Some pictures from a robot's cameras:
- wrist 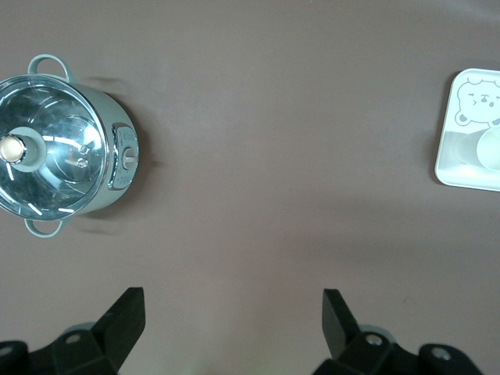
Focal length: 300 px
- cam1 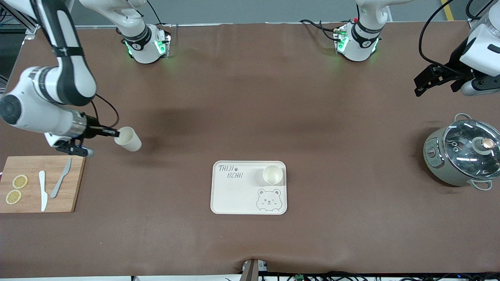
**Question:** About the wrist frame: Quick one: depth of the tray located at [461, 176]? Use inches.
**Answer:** 23.1 inches

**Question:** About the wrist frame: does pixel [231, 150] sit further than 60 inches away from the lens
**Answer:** no

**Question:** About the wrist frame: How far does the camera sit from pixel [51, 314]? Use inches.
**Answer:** 26.9 inches

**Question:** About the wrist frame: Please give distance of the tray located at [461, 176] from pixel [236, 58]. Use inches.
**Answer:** 19.5 inches

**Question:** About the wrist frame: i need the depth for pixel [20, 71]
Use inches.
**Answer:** 24.3 inches

